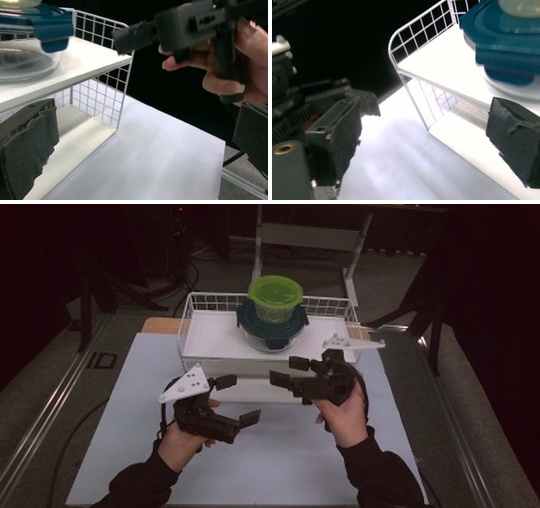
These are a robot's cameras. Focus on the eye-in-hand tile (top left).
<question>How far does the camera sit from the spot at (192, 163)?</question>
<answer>About 42.0 cm from the camera.</answer>
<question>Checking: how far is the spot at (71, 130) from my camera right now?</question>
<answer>About 40.5 cm from the camera.</answer>
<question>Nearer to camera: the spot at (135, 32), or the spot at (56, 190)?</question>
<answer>It looks like the spot at (135, 32) is nearer.</answer>
